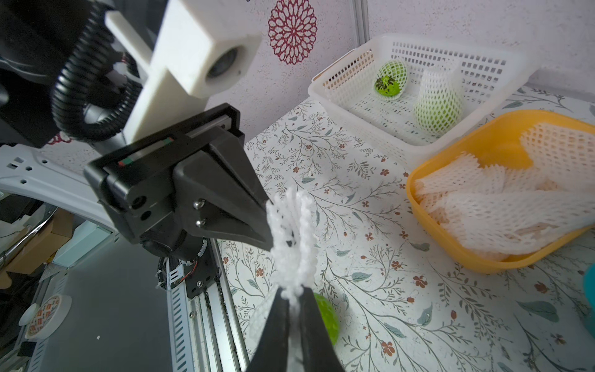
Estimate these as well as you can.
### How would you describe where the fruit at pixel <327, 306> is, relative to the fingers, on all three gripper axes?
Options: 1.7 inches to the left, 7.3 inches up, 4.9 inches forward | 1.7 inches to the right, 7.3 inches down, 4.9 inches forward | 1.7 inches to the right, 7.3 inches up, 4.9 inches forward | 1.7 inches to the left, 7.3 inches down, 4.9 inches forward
1.7 inches to the right, 7.3 inches down, 4.9 inches forward

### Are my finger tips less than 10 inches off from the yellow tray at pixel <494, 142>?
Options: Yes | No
No

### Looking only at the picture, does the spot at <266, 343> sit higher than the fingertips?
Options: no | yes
no

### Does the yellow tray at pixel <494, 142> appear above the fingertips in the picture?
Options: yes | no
yes

